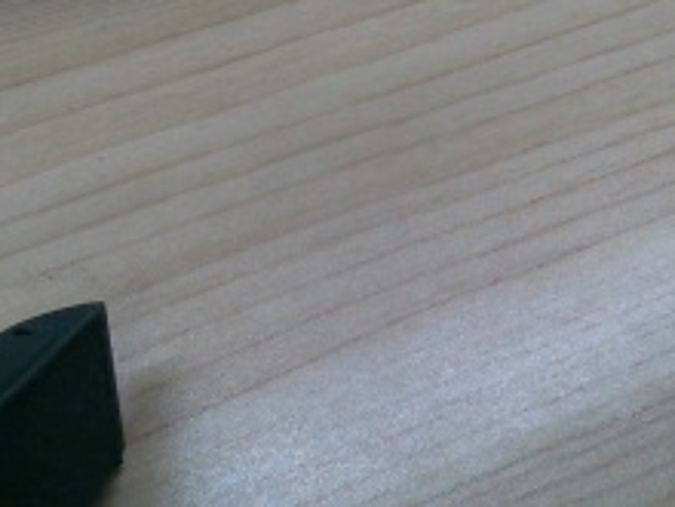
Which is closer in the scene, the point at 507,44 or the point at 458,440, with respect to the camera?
the point at 458,440

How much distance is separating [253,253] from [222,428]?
0.030 metres

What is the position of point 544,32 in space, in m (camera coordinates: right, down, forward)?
(0.042, -0.045, 0.136)

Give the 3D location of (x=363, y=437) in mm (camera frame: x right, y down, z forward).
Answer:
(4, 28, 101)

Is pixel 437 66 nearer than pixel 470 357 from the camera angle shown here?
No

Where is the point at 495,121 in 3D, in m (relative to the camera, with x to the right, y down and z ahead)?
(0.030, -0.025, 0.127)

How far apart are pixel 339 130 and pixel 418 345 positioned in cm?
4.5

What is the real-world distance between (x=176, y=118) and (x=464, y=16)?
62mm

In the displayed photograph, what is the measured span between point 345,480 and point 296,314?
28mm

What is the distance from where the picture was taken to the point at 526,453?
0.322 feet

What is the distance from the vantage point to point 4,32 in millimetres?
143

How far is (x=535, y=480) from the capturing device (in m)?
0.096

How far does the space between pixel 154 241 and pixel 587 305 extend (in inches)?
2.95

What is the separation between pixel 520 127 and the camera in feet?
0.413

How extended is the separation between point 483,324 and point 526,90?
5.0 centimetres

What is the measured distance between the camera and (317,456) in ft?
0.327

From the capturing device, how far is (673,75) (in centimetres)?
13.0

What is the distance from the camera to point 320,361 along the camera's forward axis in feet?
0.350

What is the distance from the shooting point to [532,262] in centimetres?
11.3

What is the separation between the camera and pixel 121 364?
10.8 centimetres
